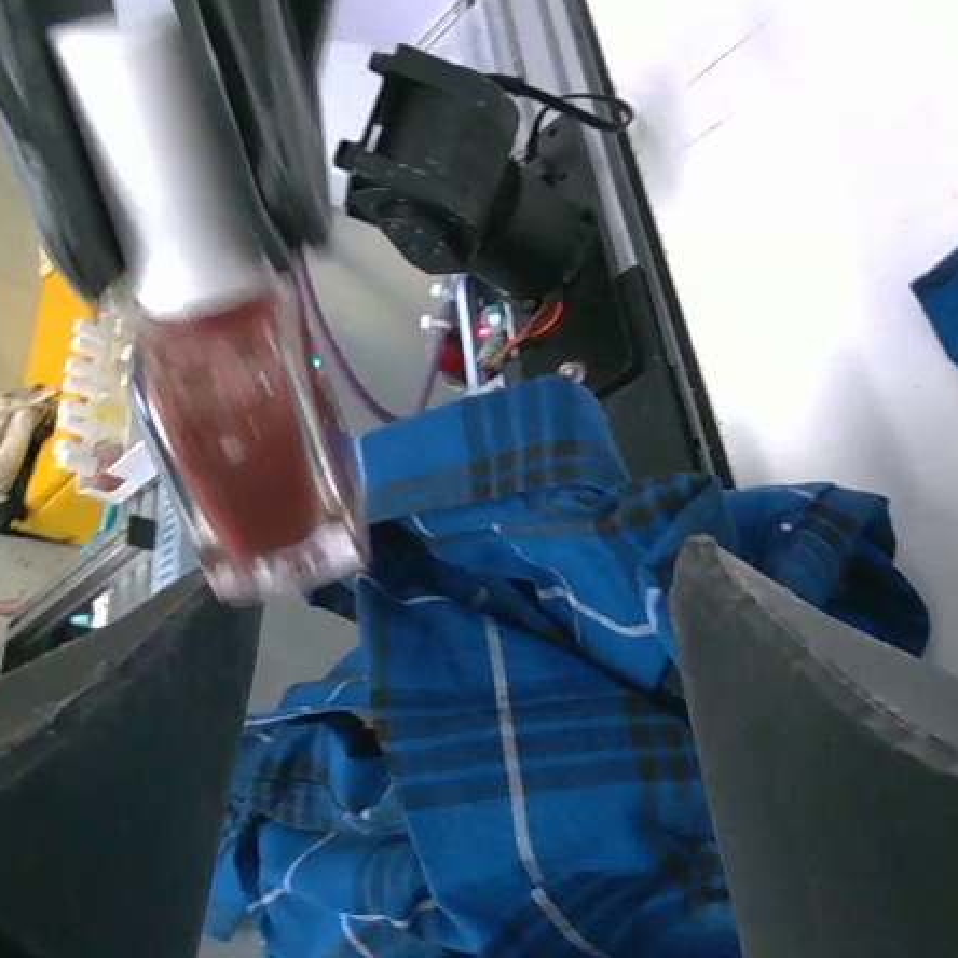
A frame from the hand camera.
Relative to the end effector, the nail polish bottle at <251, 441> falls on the left.
